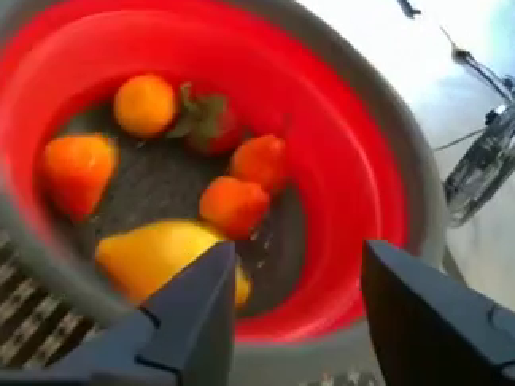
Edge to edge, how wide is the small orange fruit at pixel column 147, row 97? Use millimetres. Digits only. 32
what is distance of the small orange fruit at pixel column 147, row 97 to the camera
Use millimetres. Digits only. 256
